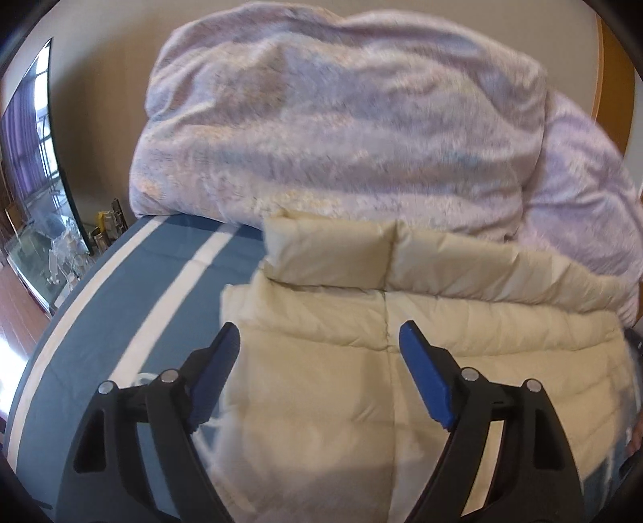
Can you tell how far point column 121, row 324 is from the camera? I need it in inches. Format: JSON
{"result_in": 7.5}
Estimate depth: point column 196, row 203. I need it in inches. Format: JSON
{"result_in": 11.5}
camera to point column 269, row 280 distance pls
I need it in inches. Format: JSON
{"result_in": 7.3}
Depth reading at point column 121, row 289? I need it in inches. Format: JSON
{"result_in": 8.8}
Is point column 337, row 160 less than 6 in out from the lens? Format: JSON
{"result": false}
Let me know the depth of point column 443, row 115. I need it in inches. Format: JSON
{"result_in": 8.6}
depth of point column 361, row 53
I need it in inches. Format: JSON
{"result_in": 8.1}
